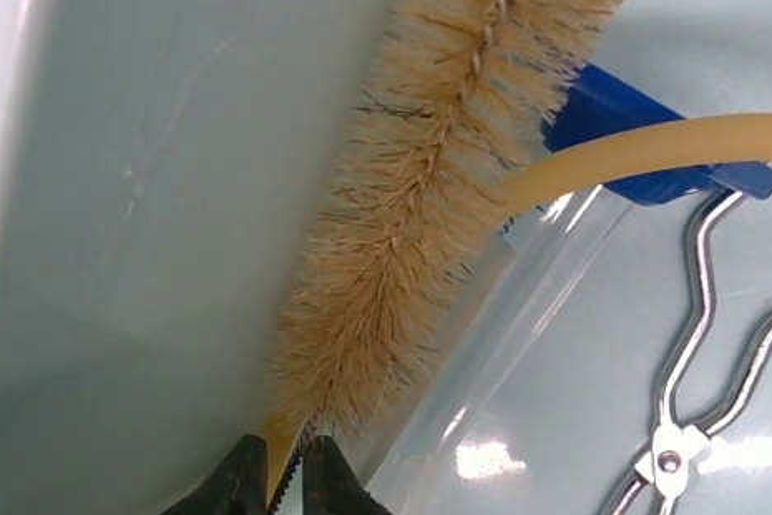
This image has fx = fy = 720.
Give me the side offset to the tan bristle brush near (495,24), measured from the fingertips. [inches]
1.7 inches to the right
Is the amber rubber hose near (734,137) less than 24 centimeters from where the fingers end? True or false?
true
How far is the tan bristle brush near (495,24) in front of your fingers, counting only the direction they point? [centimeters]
6.2 centimeters
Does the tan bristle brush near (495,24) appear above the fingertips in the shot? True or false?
true
